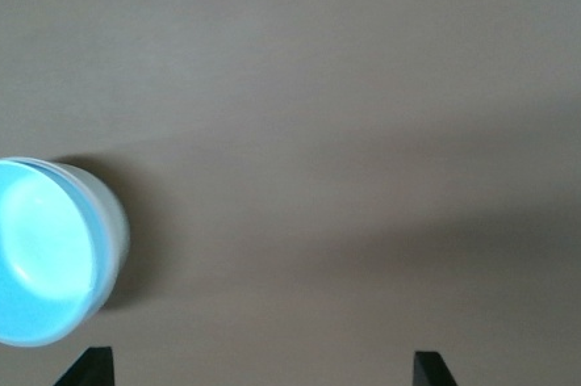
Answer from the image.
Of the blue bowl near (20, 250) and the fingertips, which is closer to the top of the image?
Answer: The blue bowl near (20, 250).
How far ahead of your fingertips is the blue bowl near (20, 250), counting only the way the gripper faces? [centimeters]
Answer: 18.9 centimeters forward.
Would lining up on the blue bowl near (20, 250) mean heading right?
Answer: No
